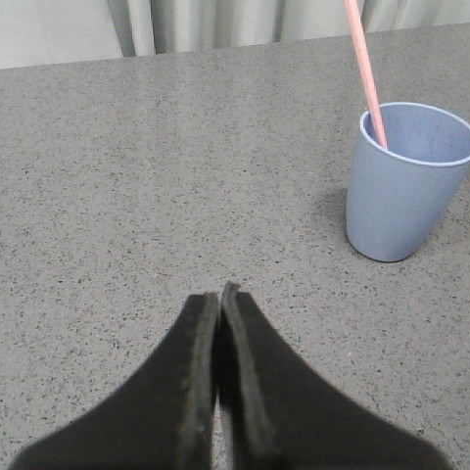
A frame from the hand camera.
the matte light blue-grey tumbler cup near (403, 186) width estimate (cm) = 6.9
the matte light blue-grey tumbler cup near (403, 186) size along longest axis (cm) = 11.7
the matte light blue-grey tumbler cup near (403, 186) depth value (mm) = 313
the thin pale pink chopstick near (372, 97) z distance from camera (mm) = 334
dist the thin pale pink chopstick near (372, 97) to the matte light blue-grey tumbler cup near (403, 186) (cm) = 6.7
